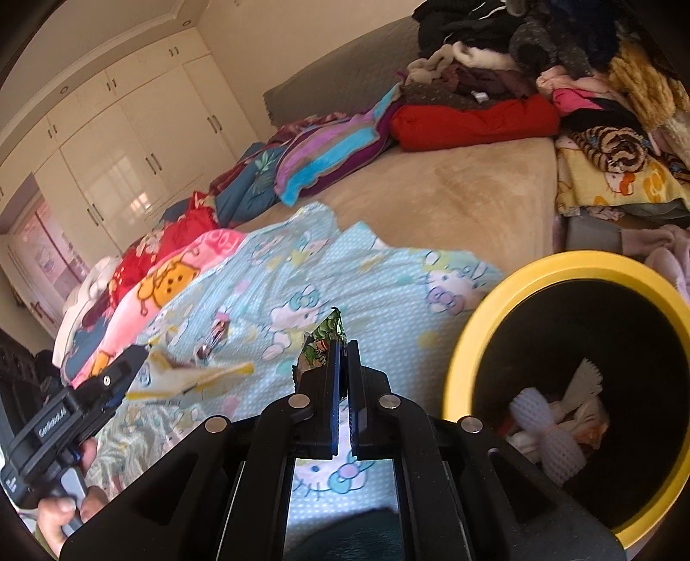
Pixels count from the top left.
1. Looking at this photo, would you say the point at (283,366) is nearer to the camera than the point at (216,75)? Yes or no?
yes
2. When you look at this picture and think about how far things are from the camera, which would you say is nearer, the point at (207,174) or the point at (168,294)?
the point at (168,294)
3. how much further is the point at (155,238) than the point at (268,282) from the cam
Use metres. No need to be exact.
approximately 0.37m
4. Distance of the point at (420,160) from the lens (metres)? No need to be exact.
approximately 0.63m
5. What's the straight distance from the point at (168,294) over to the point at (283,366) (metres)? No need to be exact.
approximately 0.49m
